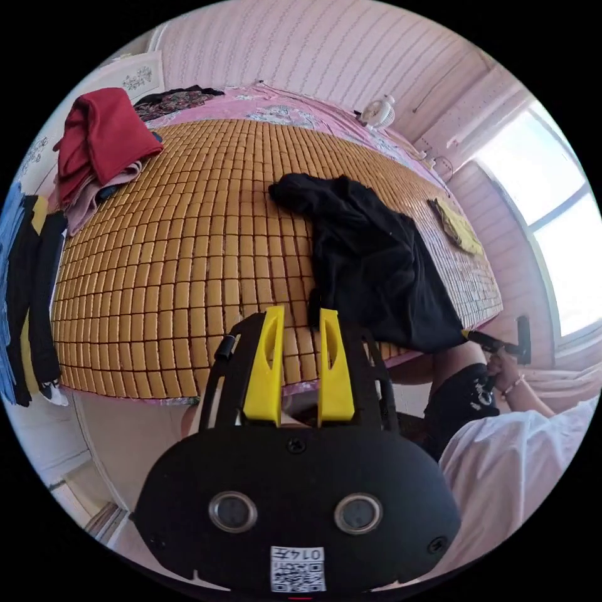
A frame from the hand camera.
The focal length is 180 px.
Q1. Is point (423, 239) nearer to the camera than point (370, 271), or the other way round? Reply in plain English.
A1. It's point (370, 271).

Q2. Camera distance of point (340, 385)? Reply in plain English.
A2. Depth: 0.071 m.

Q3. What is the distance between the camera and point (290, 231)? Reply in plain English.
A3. Approximately 0.319 m.

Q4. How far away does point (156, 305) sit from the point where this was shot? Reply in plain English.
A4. Around 0.214 m.

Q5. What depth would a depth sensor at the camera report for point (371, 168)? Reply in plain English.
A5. It's about 0.536 m away.

